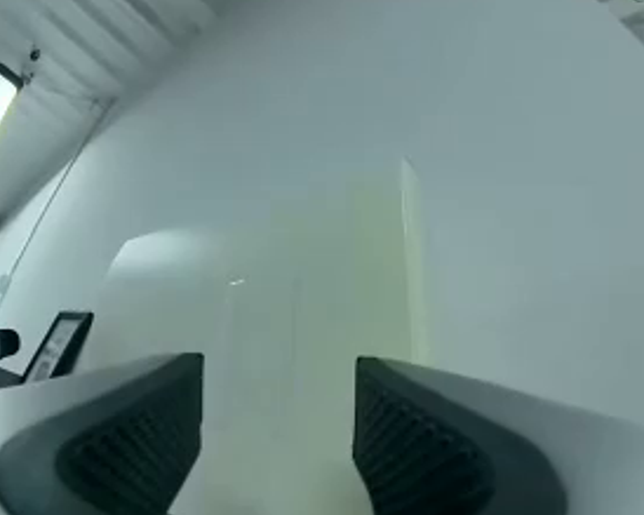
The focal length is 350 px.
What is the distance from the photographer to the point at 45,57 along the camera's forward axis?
150.8 cm

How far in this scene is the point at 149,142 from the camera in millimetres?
866

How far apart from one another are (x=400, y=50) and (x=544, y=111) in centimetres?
22.7

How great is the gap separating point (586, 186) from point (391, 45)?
1.088 feet

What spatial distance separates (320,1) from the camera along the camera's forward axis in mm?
660

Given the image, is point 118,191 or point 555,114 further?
point 118,191

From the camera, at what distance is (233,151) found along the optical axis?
21.51 inches

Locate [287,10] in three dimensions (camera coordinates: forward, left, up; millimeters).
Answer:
(749, 74, 615)

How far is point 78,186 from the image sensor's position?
1185 mm

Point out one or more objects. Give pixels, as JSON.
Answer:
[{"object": "board", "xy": [297, 342]}]

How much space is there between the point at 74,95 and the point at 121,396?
2.518 meters

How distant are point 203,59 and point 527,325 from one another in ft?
3.711

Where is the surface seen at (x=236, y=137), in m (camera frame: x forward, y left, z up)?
(0.566, 0.145, 0.203)

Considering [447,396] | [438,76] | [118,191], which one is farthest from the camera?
[118,191]

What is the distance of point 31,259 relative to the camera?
1.119 m

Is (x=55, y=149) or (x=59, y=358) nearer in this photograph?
(x=59, y=358)

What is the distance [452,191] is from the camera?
11.38 inches

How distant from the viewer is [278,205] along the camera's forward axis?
416 millimetres
